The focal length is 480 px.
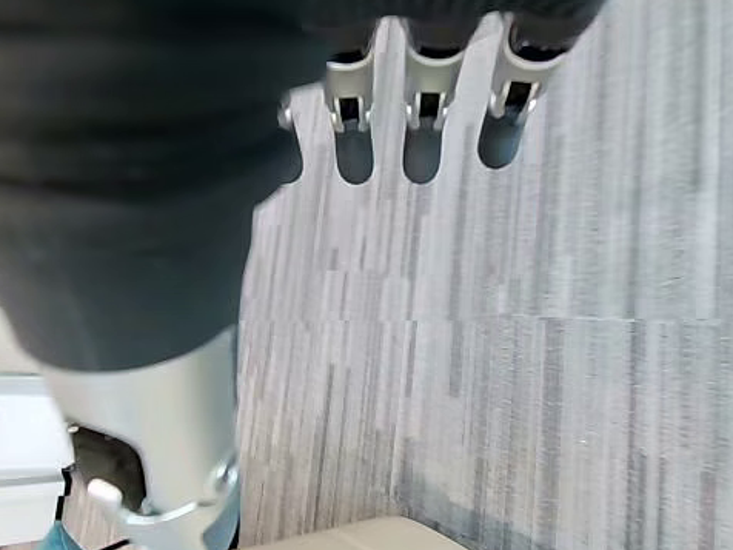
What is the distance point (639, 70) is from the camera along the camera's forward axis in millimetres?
745

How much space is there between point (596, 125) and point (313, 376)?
2.623ft

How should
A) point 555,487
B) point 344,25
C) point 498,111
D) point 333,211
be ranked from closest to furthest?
point 344,25 → point 498,111 → point 555,487 → point 333,211

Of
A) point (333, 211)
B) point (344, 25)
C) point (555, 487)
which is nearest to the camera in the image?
point (344, 25)

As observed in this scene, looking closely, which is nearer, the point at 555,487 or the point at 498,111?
the point at 498,111

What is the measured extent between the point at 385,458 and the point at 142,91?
101.4 cm

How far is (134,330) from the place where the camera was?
0.059m

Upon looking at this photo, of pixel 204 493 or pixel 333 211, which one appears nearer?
pixel 204 493

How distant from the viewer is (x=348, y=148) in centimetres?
16.8

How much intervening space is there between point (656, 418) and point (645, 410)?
14mm

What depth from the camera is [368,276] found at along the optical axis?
1.104m

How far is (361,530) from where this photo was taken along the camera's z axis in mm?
761

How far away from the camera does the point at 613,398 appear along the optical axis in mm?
701

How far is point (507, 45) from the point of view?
134mm

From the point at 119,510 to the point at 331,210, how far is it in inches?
47.01

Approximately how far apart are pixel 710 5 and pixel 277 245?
1061 mm

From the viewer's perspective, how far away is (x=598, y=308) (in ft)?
2.412

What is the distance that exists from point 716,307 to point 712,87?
0.953 feet

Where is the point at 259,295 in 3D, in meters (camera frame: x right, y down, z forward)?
(-0.324, 0.062, 1.449)

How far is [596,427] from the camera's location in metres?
0.710

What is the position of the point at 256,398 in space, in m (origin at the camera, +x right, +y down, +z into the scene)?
(-0.316, 0.355, 1.374)

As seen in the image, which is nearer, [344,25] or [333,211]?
[344,25]

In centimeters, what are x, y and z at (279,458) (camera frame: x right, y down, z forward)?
(-22.5, 47.5, 124.4)
